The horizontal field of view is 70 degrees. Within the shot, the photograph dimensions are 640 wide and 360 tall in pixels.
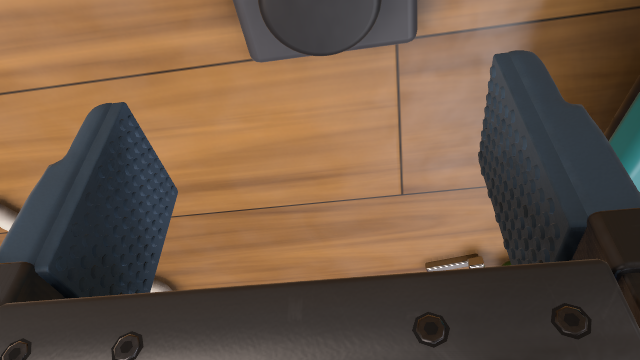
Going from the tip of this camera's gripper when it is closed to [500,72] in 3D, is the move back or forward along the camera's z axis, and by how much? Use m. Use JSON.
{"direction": "back", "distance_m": 0.024}

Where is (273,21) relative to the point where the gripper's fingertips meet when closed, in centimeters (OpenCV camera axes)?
(-1.8, -5.4, 6.4)

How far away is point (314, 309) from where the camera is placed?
66 mm

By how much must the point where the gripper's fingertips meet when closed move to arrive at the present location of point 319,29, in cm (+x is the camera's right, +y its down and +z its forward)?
(0.2, -5.1, 6.7)

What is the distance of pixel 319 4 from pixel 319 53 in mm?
23

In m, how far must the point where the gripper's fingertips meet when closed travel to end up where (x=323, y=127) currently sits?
0.18

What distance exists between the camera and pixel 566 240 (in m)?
0.08

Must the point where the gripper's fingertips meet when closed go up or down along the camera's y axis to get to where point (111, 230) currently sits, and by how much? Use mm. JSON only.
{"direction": "down", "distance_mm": 26}

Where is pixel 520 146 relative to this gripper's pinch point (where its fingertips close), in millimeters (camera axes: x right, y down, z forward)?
(44, 7, -35)

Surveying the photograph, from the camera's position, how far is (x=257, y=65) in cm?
27.5

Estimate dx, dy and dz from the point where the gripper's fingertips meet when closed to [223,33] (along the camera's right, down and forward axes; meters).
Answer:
(-0.053, -0.069, 0.128)

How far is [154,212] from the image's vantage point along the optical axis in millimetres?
132

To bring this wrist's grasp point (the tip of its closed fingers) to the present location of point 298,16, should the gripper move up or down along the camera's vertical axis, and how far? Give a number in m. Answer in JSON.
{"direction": "up", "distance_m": 0.055}

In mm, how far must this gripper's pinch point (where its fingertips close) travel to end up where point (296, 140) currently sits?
191

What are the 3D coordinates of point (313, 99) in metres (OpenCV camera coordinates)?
(-0.004, -0.052, 0.294)

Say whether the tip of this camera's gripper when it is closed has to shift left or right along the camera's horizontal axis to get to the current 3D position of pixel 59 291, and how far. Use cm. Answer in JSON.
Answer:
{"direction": "left", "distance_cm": 5.1}

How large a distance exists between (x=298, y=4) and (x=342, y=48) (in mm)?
28

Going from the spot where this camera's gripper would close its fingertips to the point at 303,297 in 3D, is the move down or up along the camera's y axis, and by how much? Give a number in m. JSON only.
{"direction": "down", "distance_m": 0.031}

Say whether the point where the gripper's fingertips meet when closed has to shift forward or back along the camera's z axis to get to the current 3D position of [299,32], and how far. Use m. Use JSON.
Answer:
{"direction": "forward", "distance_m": 0.068}

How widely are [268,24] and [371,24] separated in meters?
0.04
